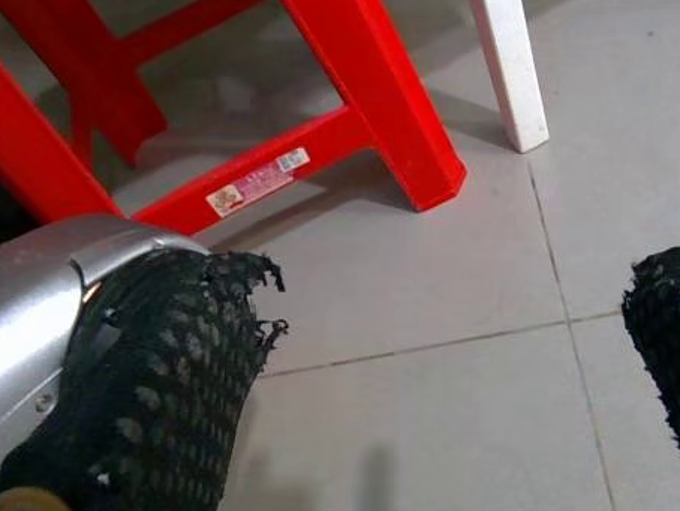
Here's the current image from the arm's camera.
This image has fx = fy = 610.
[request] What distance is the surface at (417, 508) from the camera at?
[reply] 17.1 inches
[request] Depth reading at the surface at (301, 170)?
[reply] 21.1 inches
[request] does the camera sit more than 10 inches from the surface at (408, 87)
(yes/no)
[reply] yes
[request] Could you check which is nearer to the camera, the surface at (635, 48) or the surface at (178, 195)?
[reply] the surface at (178, 195)
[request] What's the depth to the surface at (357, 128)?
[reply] 20.5 inches
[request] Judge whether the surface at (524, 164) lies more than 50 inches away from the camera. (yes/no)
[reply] no
